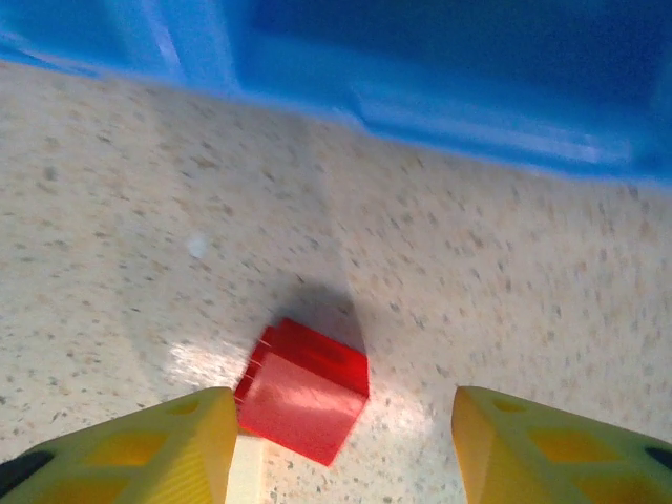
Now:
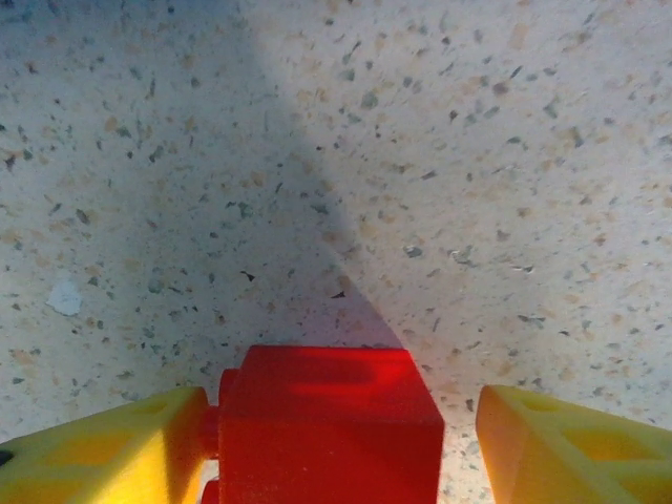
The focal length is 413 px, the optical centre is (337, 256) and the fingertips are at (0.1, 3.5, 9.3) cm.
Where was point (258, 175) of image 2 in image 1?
[330, 230]
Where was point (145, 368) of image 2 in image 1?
[221, 303]
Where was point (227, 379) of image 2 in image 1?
[265, 330]
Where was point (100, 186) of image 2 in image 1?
[244, 197]
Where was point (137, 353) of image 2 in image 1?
[220, 293]
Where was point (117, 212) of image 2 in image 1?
[245, 215]
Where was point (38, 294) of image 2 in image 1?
[182, 238]
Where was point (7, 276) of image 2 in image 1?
[171, 222]
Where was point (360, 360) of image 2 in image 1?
[340, 351]
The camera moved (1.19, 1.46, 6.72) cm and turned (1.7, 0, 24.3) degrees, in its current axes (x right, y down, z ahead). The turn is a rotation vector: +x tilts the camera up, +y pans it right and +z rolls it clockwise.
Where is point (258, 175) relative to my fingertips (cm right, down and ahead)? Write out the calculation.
In image 1: (330, 230)
Lens distortion: small
Without the rotation = (330, 230) rotated by (-1.7, 0, -24.3) degrees = (323, 247)
Shift in y = 247 - 175 = 72 px
Pixels from centre = 247 - 256 = -9 px
Depth = (focal length * move down - pixels from centre * move ahead) / shift = (413 * 1.46 - (-9) * 6.72) / 72 = (602.98 - (-60.48)) / 72 = 663.46 / 72 = 9.2 cm
Right of the camera = (x - centre x) * depth / focal length = (258 - 337) * 9.2 / 413 = -1.8 cm
Down from the camera = (y - centre y) * depth / focal length = (175 - 256) * 9.2 / 413 = -1.8 cm
Offset = (right, down, depth) - fingertips = (-1.8, -1.8, 9.2) - (0.1, 3.5, 9.3) = (-1.9, -5.3, -0.1) cm
Between the fingers? no
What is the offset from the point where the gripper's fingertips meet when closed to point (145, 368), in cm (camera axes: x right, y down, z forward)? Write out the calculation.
In image 1: (221, 303)
Lens distortion: small
Without the rotation = (221, 303) rotated by (-1.7, 0, -24.3) degrees = (253, 359)
Shift in x = 253 - 145 = 108 px
Pixels from centre = 253 - 337 = -84 px
Depth = (focal length * move right - pixels from centre * move ahead) / shift = (413 * 1.19 - (-84) * 6.72) / 108 = (491.47 - (-564.48)) / 108 = 1055.95 / 108 = 9.8 cm
Right of the camera = (x - centre x) * depth / focal length = (145 - 337) * 9.8 / 413 = -4.6 cm
Down from the camera = (y - centre y) * depth / focal length = (368 - 256) * 9.8 / 413 = 2.7 cm
Offset = (right, down, depth) - fingertips = (-4.6, 2.7, 9.8) - (0.1, 3.5, 9.3) = (-4.7, -0.8, 0.5) cm
Between the fingers? maybe
